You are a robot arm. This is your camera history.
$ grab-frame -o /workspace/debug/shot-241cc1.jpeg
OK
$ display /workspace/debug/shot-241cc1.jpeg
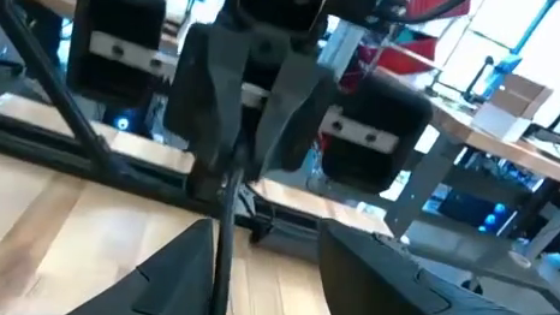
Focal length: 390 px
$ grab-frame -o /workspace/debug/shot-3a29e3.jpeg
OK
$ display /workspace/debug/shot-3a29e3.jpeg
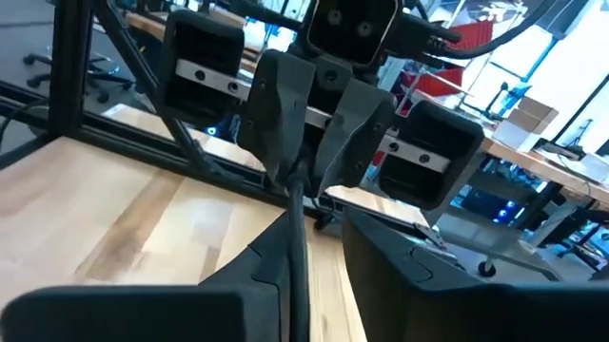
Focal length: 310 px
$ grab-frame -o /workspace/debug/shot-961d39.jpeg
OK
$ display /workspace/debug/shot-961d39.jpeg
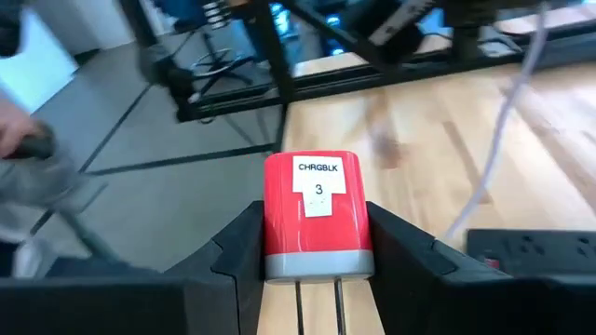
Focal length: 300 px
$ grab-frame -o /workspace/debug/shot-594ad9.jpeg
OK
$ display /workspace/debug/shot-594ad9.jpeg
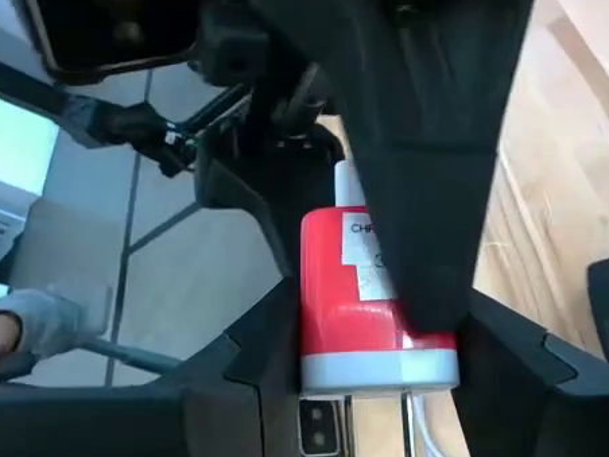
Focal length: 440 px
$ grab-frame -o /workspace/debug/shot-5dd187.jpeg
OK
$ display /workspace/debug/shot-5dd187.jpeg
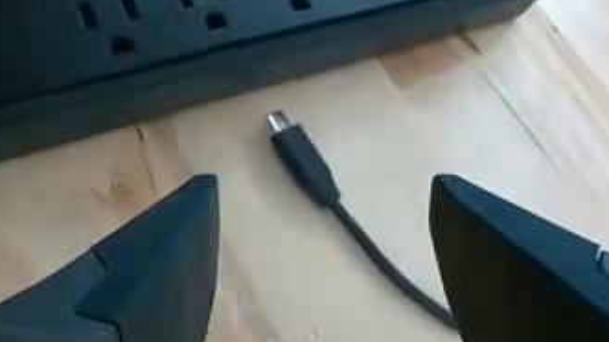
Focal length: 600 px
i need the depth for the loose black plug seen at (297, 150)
Roughly 20.3 cm.
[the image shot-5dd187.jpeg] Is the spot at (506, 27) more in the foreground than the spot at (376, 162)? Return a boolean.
False
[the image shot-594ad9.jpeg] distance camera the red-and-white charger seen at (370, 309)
The camera is 8.8 cm from the red-and-white charger seen at (370, 309).
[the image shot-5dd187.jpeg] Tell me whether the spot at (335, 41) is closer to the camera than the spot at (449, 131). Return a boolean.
True
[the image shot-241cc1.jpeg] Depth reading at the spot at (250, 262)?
I'd estimate 52.1 cm.
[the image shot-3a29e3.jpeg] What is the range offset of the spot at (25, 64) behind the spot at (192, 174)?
Around 163.2 cm, I think.
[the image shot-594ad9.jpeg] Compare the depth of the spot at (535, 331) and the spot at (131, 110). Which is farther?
The spot at (131, 110) sits farther back.
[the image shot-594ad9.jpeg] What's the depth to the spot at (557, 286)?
29.2 cm.
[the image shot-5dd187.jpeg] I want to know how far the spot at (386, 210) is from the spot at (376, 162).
1.8 cm
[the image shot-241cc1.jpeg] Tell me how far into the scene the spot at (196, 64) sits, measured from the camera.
The camera is 18.4 cm from the spot at (196, 64).
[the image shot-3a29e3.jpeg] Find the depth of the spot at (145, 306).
Maybe 3.4 cm.
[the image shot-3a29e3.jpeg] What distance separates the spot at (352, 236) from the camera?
Roughly 9.2 cm from the viewpoint.
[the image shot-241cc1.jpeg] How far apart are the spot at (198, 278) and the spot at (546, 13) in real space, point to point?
Straight line: 459.1 cm.
